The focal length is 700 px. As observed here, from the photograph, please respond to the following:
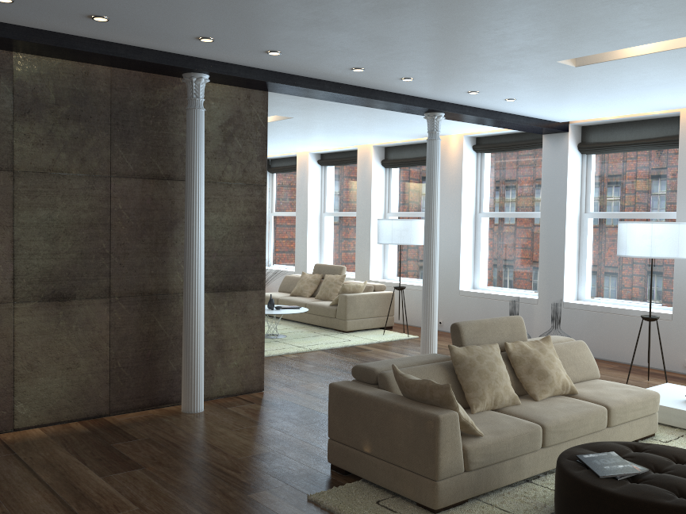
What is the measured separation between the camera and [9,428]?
5391 mm

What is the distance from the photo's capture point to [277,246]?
1501cm

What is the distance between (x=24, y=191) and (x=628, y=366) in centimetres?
686

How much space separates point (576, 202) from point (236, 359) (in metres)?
5.21

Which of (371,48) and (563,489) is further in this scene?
(371,48)

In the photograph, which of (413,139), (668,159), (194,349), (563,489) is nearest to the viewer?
(563,489)

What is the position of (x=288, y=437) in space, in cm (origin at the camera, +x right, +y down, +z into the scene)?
(-42, 139, 542)

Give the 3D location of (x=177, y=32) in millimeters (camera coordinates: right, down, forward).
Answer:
(-1189, -1607, 5023)

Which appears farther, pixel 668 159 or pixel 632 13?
pixel 668 159

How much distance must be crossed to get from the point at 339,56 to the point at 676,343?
17.3 ft

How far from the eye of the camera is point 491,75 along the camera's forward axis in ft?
20.6

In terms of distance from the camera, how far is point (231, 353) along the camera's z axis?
661cm

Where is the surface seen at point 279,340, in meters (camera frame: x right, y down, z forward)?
(-0.88, 1.15, 9.69)

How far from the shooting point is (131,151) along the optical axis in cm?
589

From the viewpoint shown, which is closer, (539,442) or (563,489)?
(563,489)

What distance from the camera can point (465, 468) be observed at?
4130mm

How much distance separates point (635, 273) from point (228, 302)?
208 inches

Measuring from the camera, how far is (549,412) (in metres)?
4.84

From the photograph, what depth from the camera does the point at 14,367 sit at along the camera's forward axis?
17.7 feet

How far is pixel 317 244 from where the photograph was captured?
13801 millimetres

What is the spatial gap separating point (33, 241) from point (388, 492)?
3.30m

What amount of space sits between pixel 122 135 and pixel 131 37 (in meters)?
0.94

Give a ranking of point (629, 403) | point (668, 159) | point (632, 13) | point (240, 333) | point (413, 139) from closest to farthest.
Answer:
1. point (632, 13)
2. point (629, 403)
3. point (240, 333)
4. point (668, 159)
5. point (413, 139)
